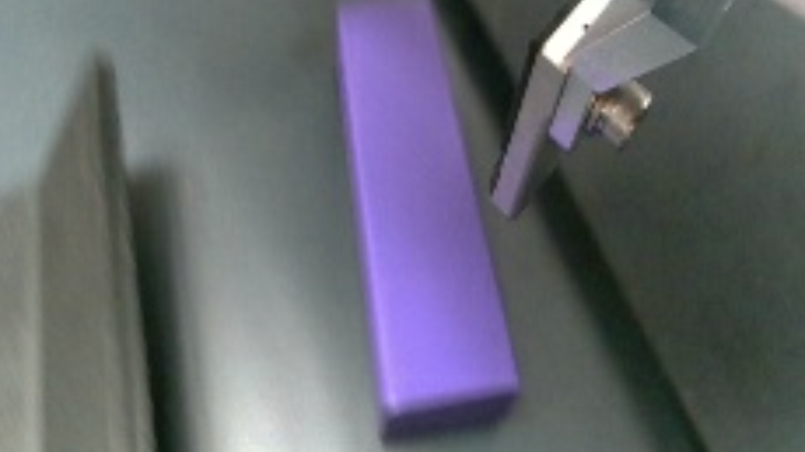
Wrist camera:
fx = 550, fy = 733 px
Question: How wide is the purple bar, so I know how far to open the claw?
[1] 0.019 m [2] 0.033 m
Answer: [2]

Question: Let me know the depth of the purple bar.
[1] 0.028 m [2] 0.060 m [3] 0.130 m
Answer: [3]

